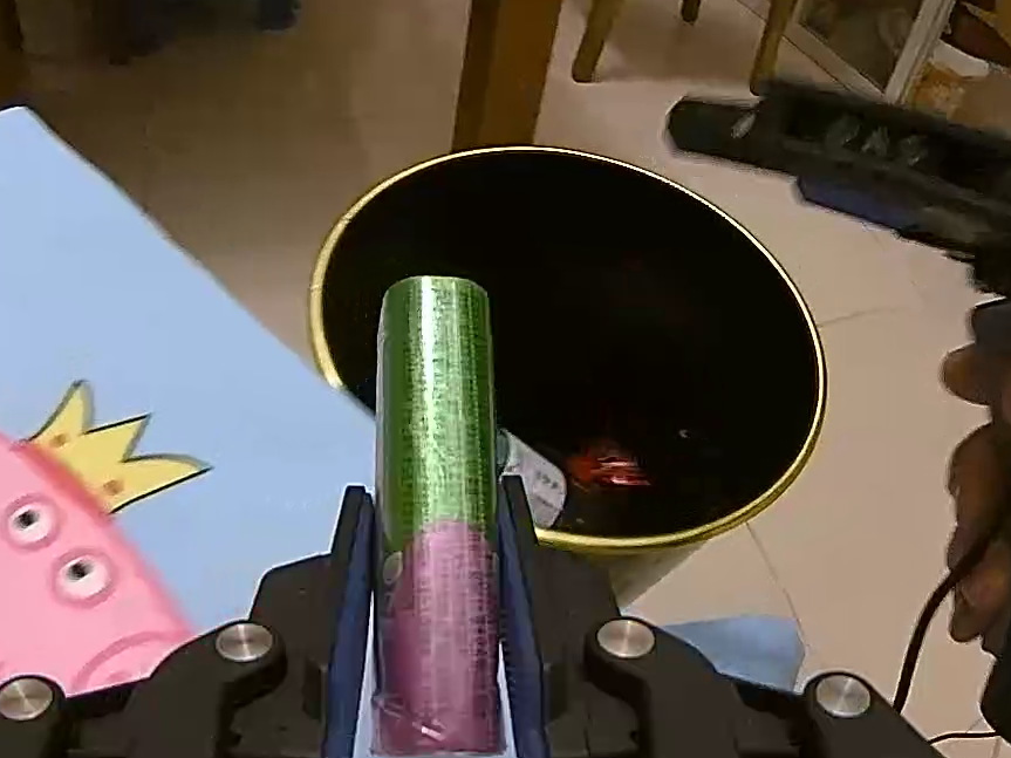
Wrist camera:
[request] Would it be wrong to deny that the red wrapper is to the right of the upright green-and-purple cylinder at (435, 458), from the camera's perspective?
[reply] yes
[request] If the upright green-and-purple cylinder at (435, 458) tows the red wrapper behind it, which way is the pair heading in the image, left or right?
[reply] left
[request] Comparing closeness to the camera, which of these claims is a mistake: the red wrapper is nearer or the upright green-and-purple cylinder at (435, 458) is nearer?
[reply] the red wrapper is nearer
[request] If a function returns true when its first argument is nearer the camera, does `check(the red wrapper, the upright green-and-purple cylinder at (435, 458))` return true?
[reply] no
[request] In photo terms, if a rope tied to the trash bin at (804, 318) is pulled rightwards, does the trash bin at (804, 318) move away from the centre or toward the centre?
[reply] away from the centre
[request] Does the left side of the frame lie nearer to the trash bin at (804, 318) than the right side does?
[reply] no
